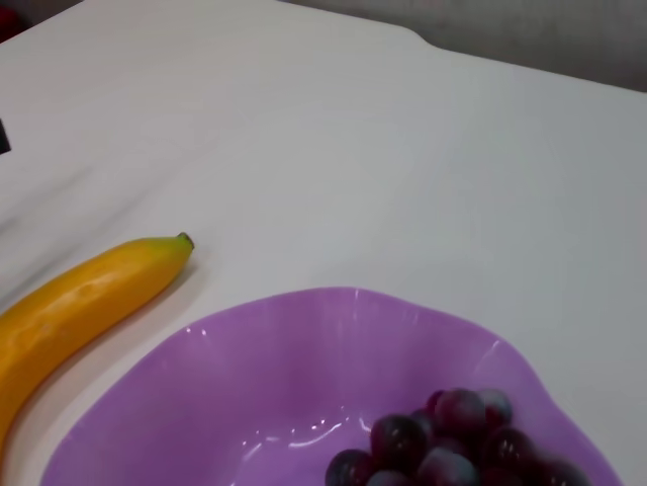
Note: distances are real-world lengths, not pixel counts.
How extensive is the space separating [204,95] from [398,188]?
0.730 feet

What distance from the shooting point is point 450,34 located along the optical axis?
58.4cm

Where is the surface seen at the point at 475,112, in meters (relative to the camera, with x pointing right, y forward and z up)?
(0.115, 0.485, 0.104)

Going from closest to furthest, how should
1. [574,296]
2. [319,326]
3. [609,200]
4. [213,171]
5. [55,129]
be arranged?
1. [319,326]
2. [574,296]
3. [609,200]
4. [213,171]
5. [55,129]

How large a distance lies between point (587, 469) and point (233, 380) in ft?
0.505

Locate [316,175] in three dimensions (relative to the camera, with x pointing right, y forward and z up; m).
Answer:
(-0.010, 0.447, 0.050)

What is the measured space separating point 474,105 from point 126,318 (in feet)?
1.018

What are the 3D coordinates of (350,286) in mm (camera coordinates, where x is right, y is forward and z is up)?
(12, 363, -25)

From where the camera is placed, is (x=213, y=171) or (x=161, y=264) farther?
(x=213, y=171)

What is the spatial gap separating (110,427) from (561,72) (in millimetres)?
469

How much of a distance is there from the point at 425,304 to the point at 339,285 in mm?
52

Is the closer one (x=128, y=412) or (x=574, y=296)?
(x=128, y=412)

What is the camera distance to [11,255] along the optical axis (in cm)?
41.4

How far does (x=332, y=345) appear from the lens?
0.967ft

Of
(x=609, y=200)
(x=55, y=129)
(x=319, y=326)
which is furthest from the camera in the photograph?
(x=55, y=129)

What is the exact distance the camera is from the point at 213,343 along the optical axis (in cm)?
28.4

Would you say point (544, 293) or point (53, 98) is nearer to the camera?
point (544, 293)

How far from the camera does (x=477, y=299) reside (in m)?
0.347

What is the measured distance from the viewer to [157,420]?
10.58 inches

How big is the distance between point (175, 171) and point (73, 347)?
17.6cm

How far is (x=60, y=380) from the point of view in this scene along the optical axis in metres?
0.332

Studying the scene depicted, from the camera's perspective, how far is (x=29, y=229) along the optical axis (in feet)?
1.418

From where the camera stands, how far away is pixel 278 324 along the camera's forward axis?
291 mm
